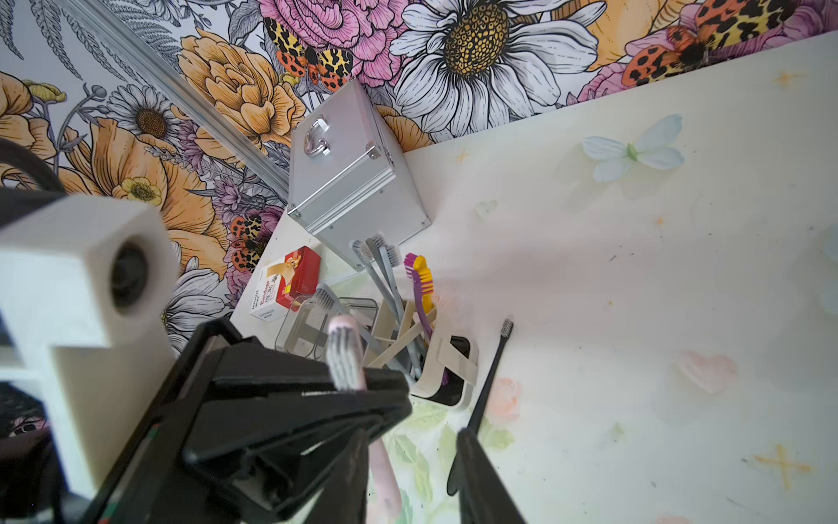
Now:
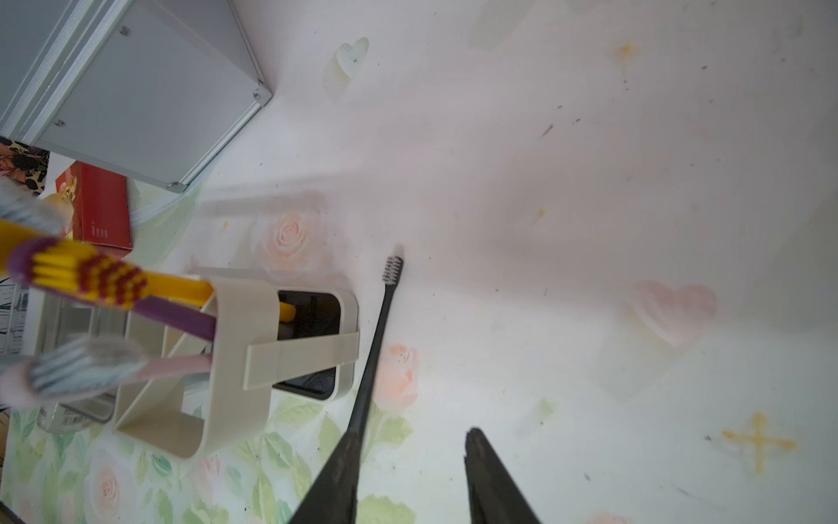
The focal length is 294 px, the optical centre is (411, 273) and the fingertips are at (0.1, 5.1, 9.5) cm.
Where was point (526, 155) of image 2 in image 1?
[598, 270]
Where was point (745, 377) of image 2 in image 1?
[765, 418]
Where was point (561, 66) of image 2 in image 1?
[620, 225]
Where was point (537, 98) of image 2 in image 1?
[605, 240]
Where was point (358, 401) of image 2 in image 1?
[474, 415]
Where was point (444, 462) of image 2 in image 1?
[538, 466]
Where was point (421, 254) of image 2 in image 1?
[526, 321]
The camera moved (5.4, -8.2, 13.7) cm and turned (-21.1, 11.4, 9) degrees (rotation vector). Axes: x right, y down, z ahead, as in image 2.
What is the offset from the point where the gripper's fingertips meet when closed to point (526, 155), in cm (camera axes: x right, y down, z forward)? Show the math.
In image 1: (598, 270)
Lens distortion: small, but non-square pixels can throw off triangulation
Depth: about 20.1 cm
Right of the camera: about 7.9 cm
Down from the camera: about -7.6 cm
From the fingertips = (right, down, depth) - fingertips = (7.9, -7.6, 20.1) - (0.1, 5.1, 9.5) = (7.8, -12.7, 10.6) cm
If I closed now, would that point be between the fingertips? no
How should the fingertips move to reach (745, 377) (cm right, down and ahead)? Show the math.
In image 1: (765, 418)
Lens distortion: small
Corrected for the turn = (765, 418) rotated by (21.1, -11.4, -9) degrees = (639, 247)
Disparity in y = 247 - 377 = -130 px
Pixels from centre = 247 - 273 = -26 px
Depth = (focal length * move down - pixels from centre * move ahead) / disparity = (294 * (-8.2) - (-26) * 13.7) / (-130) = (-2410.8 - (-356.2)) / (-130) = -2054.6 / (-130) = 15.8 cm
Right of the camera: about 18.0 cm
Down from the camera: about 5.2 cm
From the fingertips = (right, down, depth) - fingertips = (18.0, 5.2, 15.8) - (0.1, 5.1, 9.5) = (17.9, 0.1, 6.3) cm
If I closed now, would that point be between the fingertips? no
